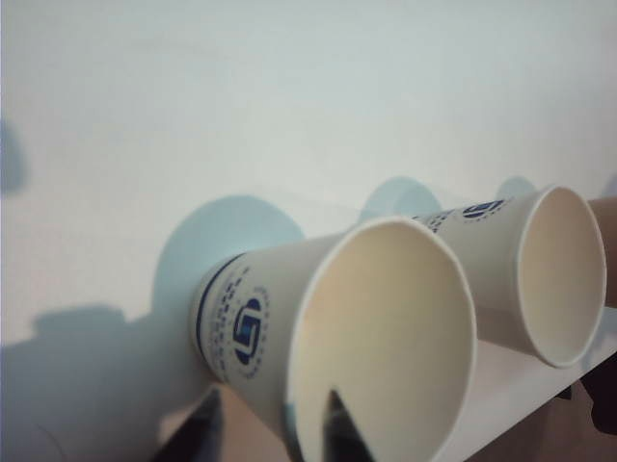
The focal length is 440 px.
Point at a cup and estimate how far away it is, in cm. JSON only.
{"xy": [530, 252], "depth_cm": 21.6}
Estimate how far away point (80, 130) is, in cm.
15.0
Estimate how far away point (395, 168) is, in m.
0.243
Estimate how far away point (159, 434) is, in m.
0.165
